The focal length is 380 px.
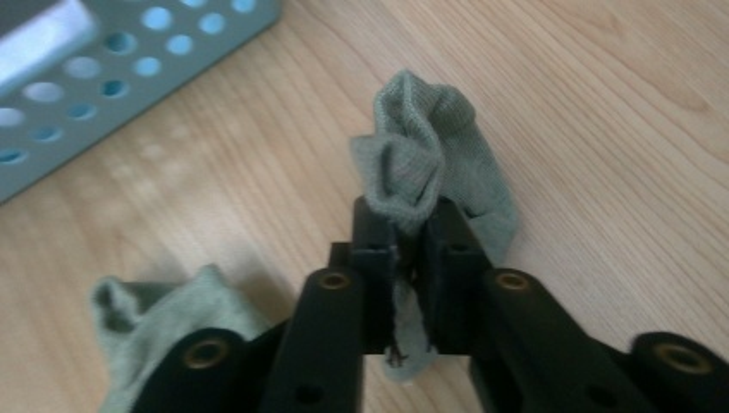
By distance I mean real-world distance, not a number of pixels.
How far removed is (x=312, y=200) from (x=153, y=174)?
0.225 ft

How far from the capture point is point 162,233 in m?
0.152

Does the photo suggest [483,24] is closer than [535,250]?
No

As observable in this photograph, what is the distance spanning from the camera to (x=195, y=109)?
6.37 inches

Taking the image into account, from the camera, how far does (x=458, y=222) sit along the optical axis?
0.087 m

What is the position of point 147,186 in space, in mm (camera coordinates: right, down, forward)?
(-91, -8, 156)

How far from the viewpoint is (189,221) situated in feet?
0.499

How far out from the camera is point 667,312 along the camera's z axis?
13.9 centimetres

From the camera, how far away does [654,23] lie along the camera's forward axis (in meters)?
0.163

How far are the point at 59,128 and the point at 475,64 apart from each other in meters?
0.168

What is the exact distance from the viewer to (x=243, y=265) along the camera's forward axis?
5.82 inches

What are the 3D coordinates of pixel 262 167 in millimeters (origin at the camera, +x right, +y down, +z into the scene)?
(-42, -16, 155)

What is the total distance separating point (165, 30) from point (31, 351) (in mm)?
133

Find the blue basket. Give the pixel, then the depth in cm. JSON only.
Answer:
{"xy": [105, 78], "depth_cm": 13.5}

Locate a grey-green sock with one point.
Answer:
(422, 164)

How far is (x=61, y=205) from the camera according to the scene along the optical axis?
0.155m

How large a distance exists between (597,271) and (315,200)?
113 millimetres

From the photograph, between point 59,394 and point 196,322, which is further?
point 59,394

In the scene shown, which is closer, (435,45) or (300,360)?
(300,360)
